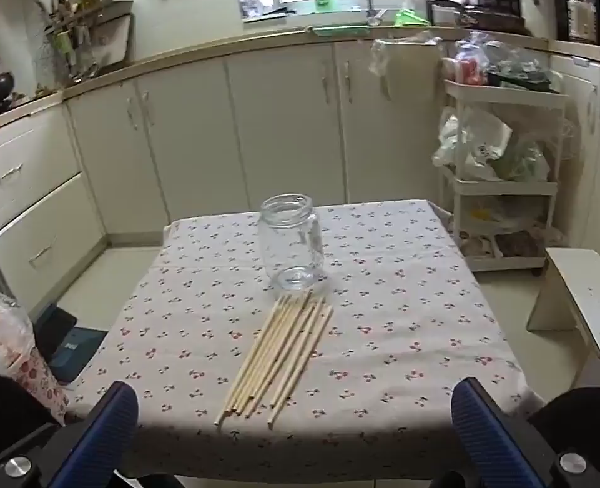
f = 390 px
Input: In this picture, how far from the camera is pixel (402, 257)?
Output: 57.3 cm
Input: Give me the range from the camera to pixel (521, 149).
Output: 96.4 cm
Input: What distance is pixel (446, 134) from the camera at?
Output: 105.2 cm
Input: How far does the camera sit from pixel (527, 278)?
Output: 114.4 cm
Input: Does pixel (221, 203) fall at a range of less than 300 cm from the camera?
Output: Yes
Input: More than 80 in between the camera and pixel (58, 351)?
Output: No
